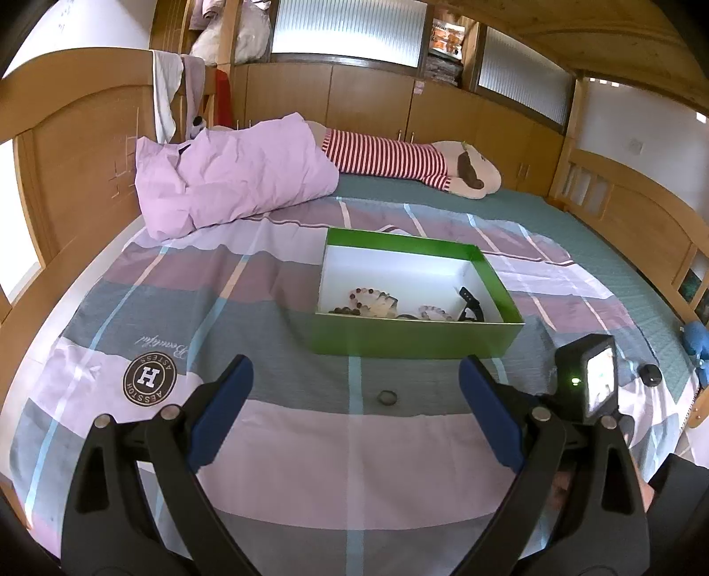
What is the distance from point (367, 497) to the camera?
19.2 cm

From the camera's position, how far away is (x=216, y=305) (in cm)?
36.1

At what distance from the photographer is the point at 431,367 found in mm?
327

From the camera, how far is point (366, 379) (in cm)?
30.5

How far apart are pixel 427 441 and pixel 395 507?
0.270 feet

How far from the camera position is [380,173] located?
3.278ft

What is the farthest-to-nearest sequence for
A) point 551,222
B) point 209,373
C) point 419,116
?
1. point 419,116
2. point 551,222
3. point 209,373

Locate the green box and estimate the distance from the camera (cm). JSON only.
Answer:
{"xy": [417, 340], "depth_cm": 31.2}

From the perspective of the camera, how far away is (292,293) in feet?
1.340

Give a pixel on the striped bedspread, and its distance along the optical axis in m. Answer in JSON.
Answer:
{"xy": [133, 310], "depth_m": 0.318}

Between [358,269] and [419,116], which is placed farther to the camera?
[419,116]

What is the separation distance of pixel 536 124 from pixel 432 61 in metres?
0.686

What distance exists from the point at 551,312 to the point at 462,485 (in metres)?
0.406

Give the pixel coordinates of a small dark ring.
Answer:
[388,398]

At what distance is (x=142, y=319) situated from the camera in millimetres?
310

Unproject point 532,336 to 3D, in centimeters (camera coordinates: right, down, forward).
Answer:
(29.0, 9.1, 37.1)

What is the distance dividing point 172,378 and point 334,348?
0.205 m

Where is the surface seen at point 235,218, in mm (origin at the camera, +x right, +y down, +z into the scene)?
(-268, -142, 557)

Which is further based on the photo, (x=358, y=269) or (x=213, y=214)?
(x=213, y=214)

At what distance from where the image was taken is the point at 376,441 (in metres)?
0.242
